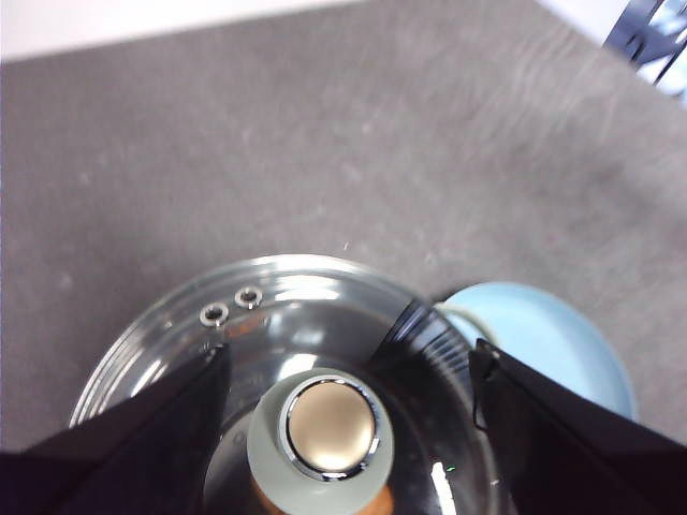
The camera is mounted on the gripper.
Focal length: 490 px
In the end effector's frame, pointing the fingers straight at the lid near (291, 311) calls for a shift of 2 in left and 3 in down.
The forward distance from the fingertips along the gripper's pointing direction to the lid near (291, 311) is 7 in.
